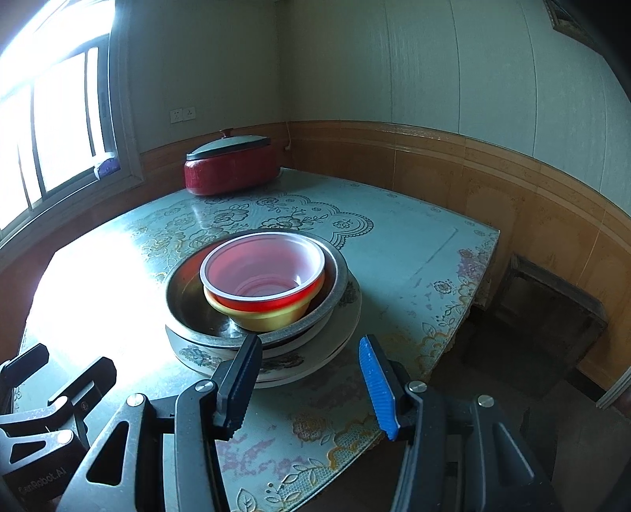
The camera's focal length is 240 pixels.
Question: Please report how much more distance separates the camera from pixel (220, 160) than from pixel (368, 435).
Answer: 0.441 m.

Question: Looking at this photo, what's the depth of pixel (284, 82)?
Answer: The camera is 1.395 m from pixel (284, 82).

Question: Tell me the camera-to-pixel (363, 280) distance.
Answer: Somewhere near 0.319 m.

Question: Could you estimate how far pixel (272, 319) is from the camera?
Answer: Somewhere near 0.184 m.

